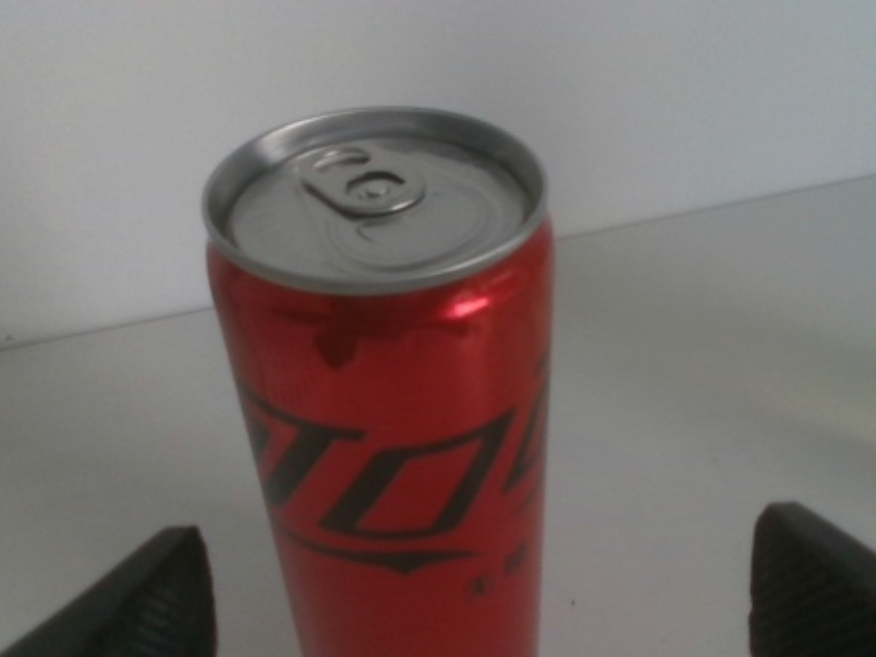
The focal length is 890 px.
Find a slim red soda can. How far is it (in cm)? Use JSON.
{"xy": [383, 252], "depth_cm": 17.4}
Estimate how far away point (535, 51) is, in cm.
34.9
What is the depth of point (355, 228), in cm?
18.2
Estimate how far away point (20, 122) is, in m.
0.306
